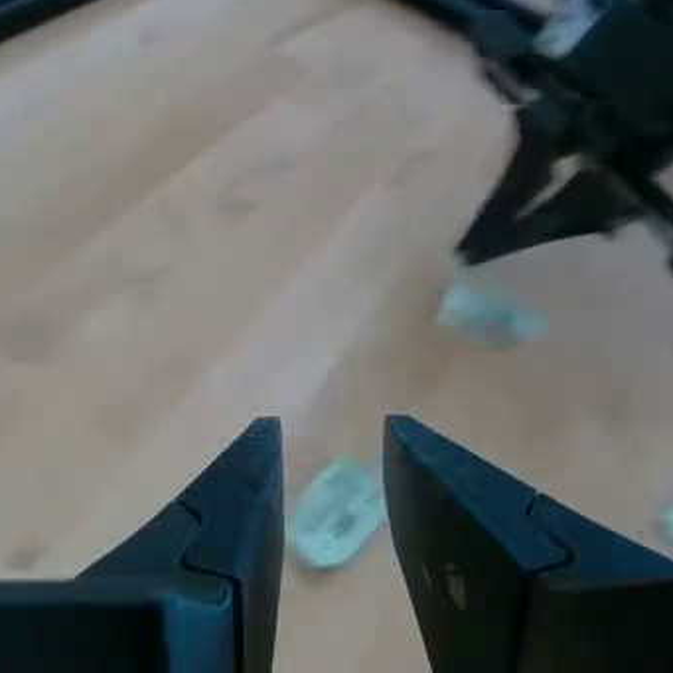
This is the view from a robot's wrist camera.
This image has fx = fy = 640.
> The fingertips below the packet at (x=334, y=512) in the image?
no
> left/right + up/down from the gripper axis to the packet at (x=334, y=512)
right 1.6 cm, then down 10.7 cm
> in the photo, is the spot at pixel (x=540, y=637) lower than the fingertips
yes
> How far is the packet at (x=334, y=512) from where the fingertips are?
16.5 cm
